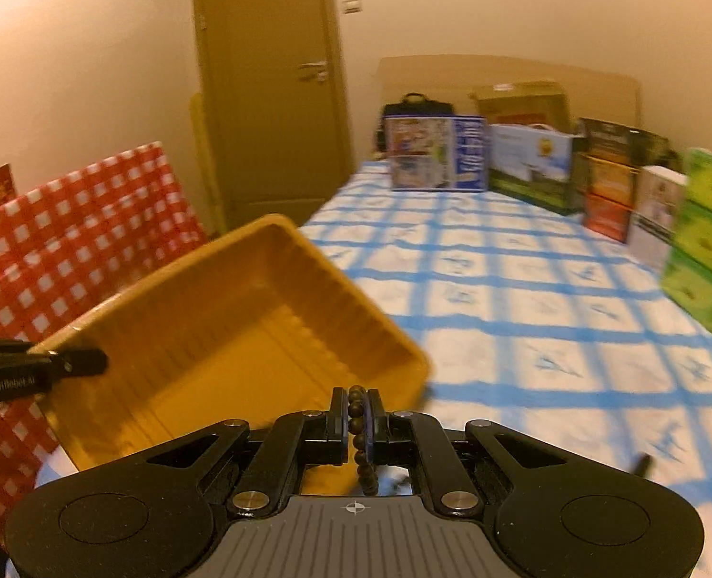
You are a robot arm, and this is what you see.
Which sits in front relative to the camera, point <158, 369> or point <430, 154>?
point <158, 369>
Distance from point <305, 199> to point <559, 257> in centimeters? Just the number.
172.4
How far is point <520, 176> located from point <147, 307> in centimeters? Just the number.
91.5
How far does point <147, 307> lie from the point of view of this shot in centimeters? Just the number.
23.9
